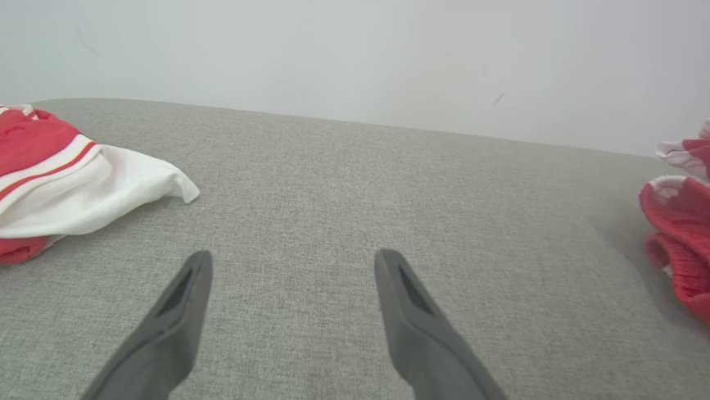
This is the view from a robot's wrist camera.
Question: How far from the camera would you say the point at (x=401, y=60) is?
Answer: approximately 23.9 inches

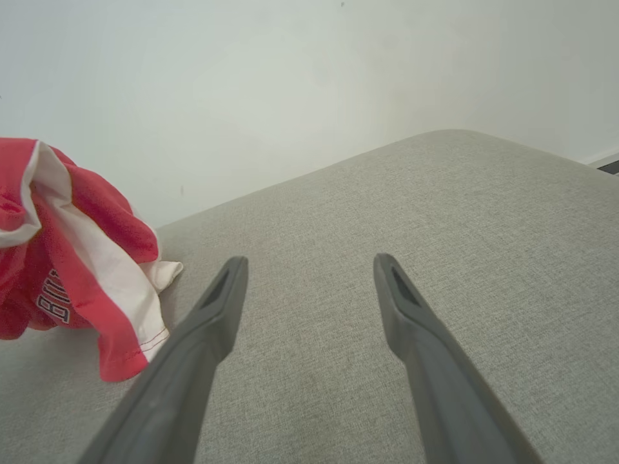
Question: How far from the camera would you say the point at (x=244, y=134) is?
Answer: approximately 24.5 inches

